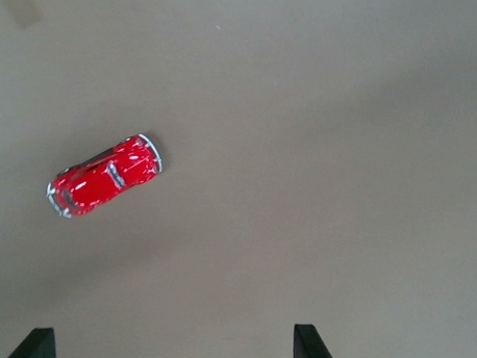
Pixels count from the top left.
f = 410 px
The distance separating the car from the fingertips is 250 millimeters.
